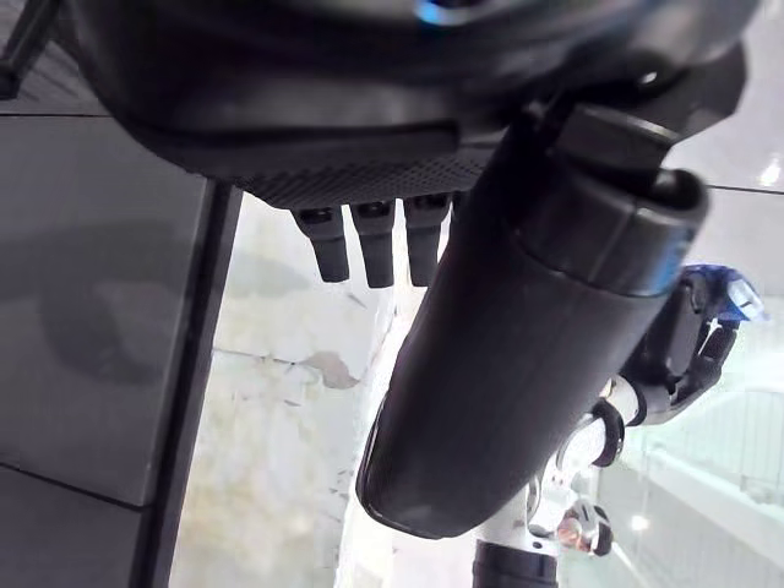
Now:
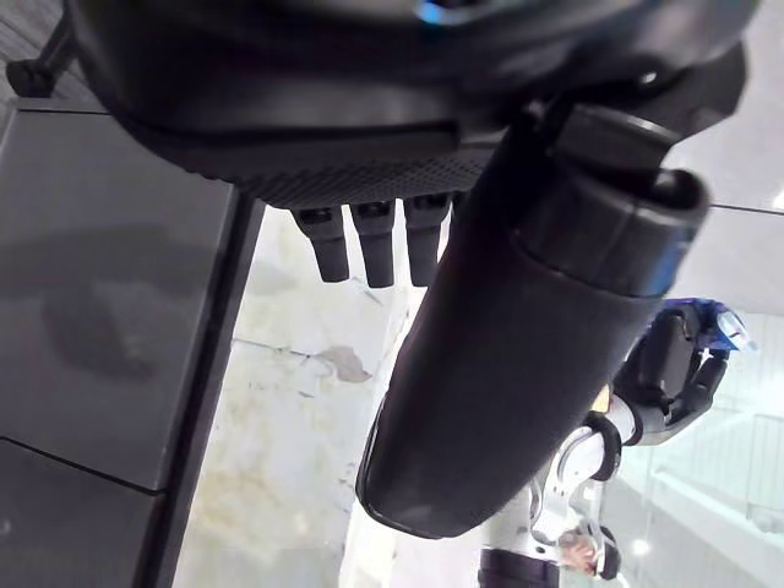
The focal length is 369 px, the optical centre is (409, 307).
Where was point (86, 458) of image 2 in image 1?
[70, 477]
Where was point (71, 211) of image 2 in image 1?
[40, 221]
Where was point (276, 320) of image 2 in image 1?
[257, 327]
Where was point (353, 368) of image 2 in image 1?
[339, 374]
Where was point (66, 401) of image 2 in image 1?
[46, 419]
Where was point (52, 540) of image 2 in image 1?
[41, 561]
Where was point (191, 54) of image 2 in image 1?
on the gripper
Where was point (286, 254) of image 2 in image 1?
[264, 257]
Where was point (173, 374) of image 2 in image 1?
[153, 387]
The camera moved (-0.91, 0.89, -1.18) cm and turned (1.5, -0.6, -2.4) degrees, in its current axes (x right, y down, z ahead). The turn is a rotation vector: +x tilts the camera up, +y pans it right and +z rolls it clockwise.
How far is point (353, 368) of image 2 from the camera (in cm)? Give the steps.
Match in image 1: (339, 374)
Lens distortion: small
Corrected for the turn = (339, 374) rotated by (-1.5, 0.6, 2.4) degrees = (340, 381)
Parallax in x = 340 - 353 = -13 px
Pixels from centre = 340 - 409 = -69 px
Depth = (focal length * move right - pixels from centre * move ahead) / parallax = (369 * (-0.91) - (-69) * (-1.18)) / (-13) = (-335.79 - 81.42) / (-13) = -417.21 / (-13) = 32.1 cm
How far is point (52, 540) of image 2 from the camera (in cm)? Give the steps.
Match in image 1: (41, 561)
Lens distortion: too large to triangulate
Estimated depth: about 34.1 cm
